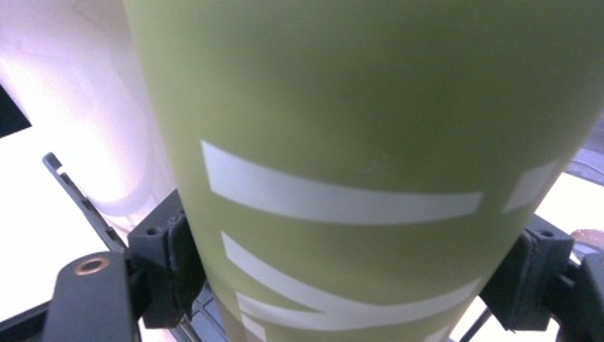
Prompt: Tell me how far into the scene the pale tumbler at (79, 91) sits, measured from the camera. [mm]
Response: About 96 millimeters.

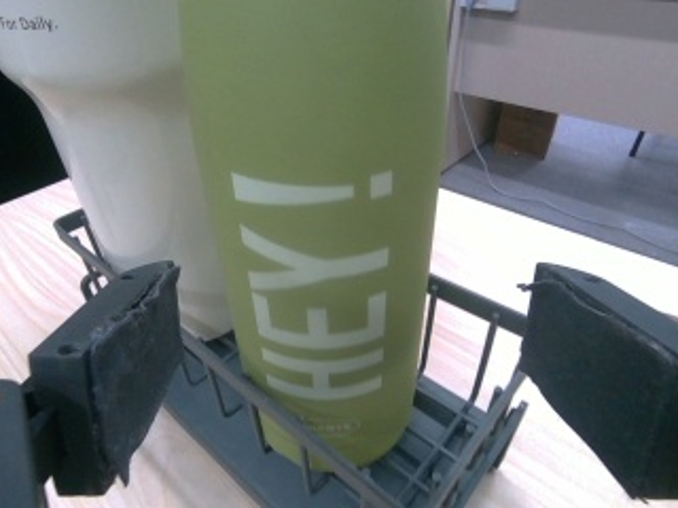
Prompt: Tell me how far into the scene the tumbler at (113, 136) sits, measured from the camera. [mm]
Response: About 166 millimeters.

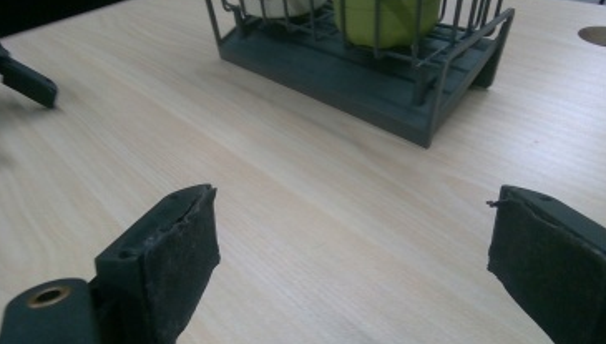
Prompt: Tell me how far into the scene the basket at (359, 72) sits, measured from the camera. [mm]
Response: About 267 millimeters.

